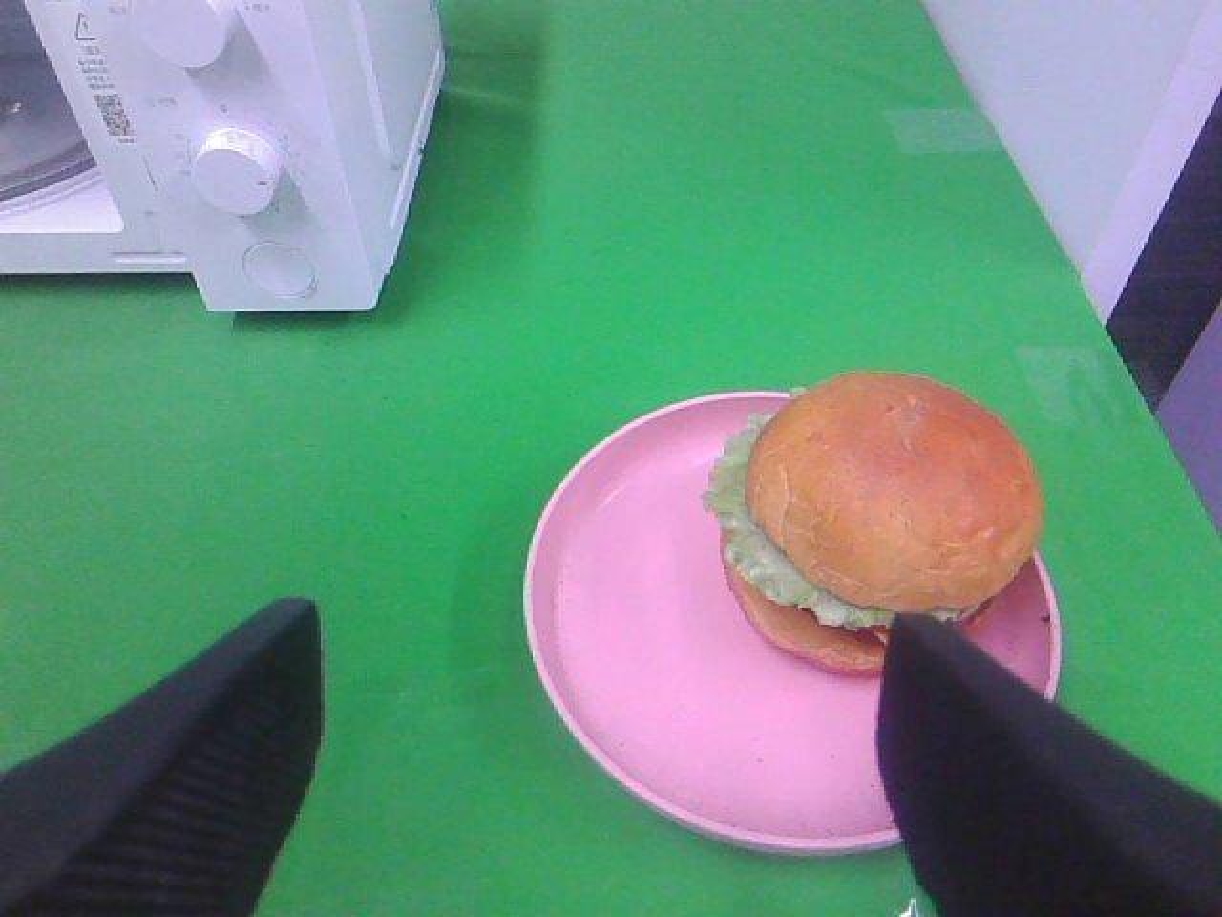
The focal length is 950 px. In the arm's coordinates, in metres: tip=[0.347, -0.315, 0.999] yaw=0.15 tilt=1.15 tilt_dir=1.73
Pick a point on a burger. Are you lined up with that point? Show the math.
Burger: pixel (883, 512)
Spot straight below the gripper: below the picture
Gap right in the picture ≈ 0.097 m
Gap up in the picture ≈ 0.150 m
Picture right, in the arm's axes = (cos(yaw), sin(yaw)) = (cos(0.15), sin(0.15)) = (0.989, 0.149)
Picture up, in the arm's axes = (-sin(yaw), cos(yaw)) = (-0.149, 0.989)
Move = gap right · picture right + gap up · picture up = 0.097 · (0.989, 0.149) + 0.150 · (-0.149, 0.989) = (0.074, 0.163) m
Target = tip + move = (0.347, -0.315) + (0.074, 0.163) = (0.421, -0.152) m
Distance to move = √(0.074² + 0.163²) = 0.179 m
Lined up (within 0.02 m)? 0.179 ≥ 0.02, so no
